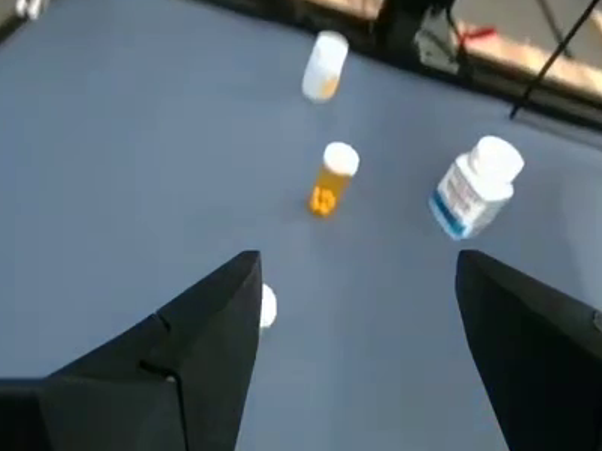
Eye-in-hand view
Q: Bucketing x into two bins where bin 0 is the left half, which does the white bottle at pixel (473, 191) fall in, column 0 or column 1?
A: column 1
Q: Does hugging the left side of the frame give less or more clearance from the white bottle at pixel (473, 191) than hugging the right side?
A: more
